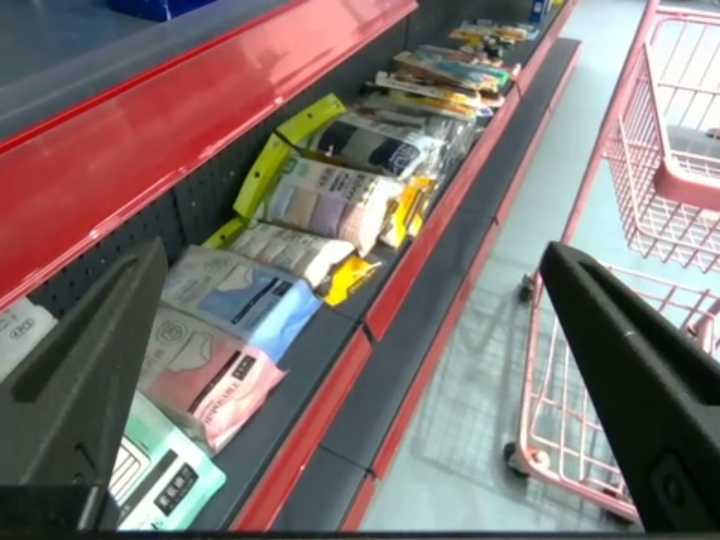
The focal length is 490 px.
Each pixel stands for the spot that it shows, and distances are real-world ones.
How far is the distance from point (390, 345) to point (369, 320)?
44.4 cm

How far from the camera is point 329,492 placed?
863mm

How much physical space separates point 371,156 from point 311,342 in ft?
1.019

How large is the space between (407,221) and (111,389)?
0.687 meters

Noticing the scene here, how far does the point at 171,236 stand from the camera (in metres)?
0.697

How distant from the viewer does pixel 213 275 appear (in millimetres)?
630

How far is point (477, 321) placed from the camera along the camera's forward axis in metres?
1.313

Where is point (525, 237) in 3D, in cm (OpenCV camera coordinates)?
(50.3, -9.8, 155.8)

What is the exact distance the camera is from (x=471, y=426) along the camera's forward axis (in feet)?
3.624

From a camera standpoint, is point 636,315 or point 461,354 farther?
point 461,354

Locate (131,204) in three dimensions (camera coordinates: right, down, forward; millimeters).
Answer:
(-82, -23, 172)

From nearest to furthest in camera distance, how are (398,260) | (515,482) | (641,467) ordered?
(641,467) → (398,260) → (515,482)

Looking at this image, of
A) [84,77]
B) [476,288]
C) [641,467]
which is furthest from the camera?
[476,288]

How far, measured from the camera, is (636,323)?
0.103 meters

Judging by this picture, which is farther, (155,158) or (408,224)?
(408,224)

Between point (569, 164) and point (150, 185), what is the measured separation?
190.2cm

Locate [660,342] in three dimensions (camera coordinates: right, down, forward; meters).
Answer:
(0.056, 0.014, 0.097)

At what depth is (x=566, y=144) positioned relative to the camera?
194.3cm

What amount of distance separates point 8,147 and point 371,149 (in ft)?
2.153

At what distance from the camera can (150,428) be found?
17.41 inches

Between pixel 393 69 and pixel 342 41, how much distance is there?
984 mm

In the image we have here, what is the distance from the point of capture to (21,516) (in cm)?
5.8

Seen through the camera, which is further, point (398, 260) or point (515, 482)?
point (515, 482)
